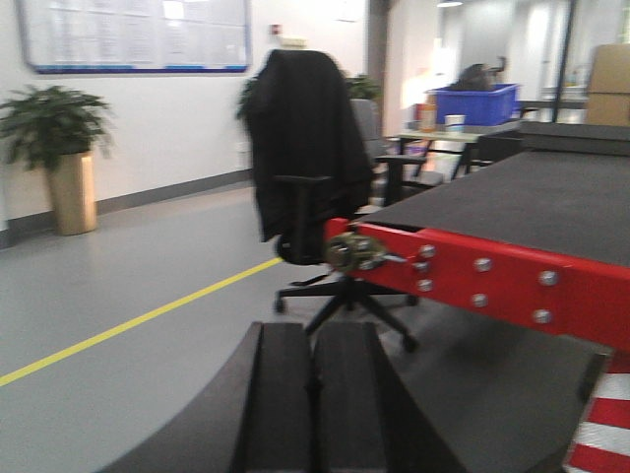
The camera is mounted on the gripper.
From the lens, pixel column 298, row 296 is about 205.9 centimeters away.
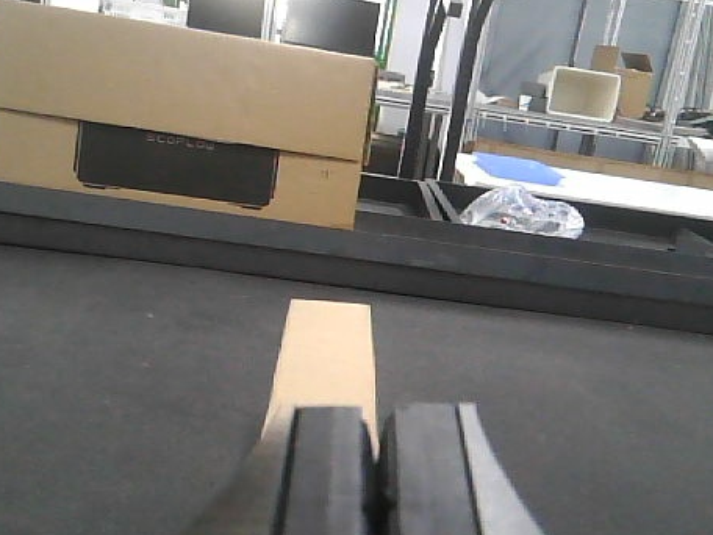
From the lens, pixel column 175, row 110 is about 96.0 centimeters away.
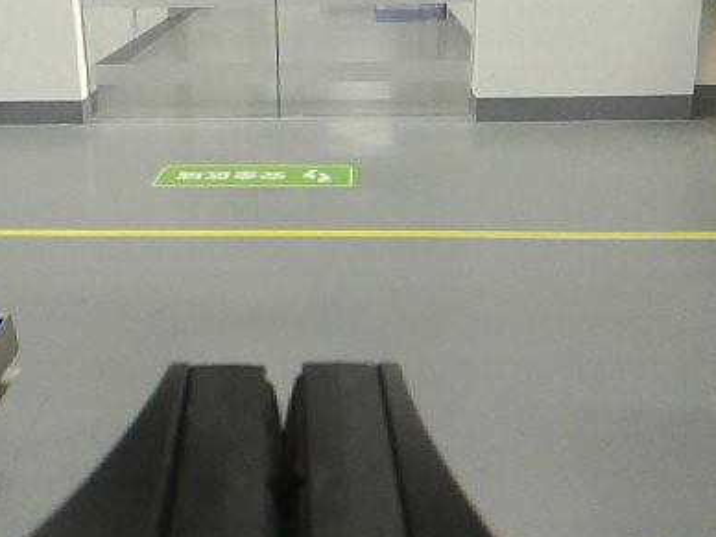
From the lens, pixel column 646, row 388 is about 199.5 centimeters away.
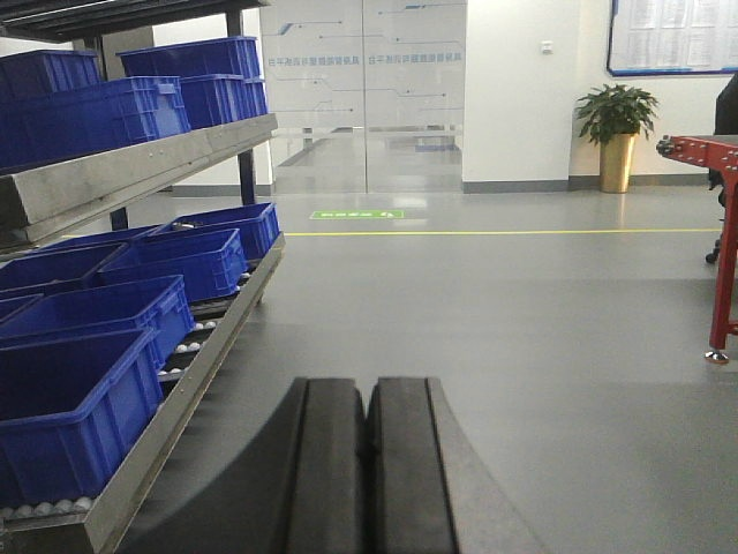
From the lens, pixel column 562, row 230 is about 385.2 centimeters away.
